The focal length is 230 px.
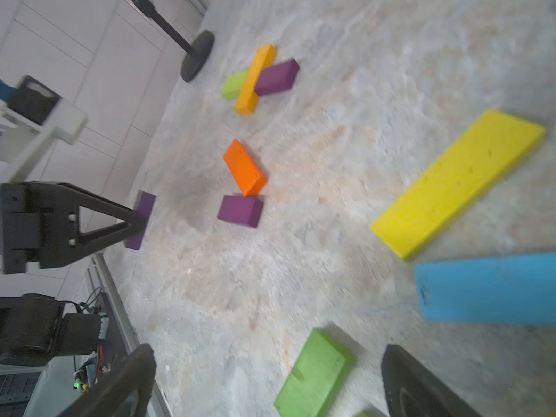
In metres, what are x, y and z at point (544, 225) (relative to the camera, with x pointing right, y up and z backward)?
(0.133, -0.008, -0.123)

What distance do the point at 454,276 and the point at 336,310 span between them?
77mm

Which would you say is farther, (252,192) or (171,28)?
(171,28)

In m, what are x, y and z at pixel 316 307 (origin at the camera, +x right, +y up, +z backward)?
(0.029, -0.073, -0.182)

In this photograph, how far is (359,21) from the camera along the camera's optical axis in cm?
25.8

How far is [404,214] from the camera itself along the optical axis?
152 millimetres

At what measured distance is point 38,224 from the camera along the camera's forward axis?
0.18 meters

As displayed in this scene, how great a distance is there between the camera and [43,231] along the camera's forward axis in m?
0.18

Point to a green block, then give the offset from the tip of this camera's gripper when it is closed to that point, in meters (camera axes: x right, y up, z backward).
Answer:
[313,375], offset (0.027, -0.050, -0.061)

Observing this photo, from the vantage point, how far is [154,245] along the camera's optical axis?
1.335ft

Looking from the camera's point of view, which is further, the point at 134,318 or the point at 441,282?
the point at 134,318

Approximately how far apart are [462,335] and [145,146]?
78.9 centimetres

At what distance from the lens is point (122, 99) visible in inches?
25.16

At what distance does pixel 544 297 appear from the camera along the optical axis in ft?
0.35

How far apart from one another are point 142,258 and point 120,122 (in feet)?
1.38

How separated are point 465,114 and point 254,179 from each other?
0.594 ft

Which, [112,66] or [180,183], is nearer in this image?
[180,183]

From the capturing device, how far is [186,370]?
251mm
